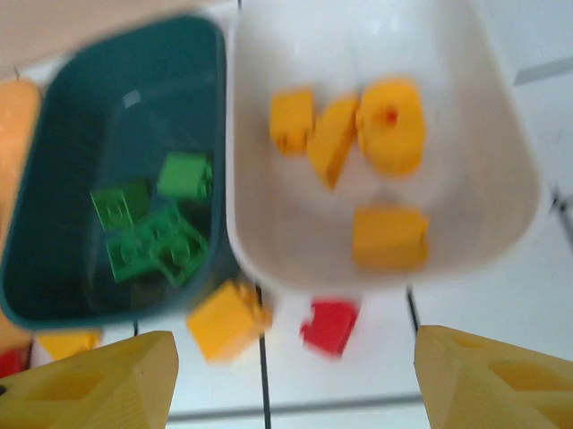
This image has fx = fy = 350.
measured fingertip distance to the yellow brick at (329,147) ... 168 millimeters
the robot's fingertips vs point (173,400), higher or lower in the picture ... higher
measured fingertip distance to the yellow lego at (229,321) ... 132 millimeters
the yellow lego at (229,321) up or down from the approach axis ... down
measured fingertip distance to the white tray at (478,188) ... 191 millimeters
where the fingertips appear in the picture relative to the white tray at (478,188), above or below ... below
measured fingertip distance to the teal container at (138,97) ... 329 millimeters
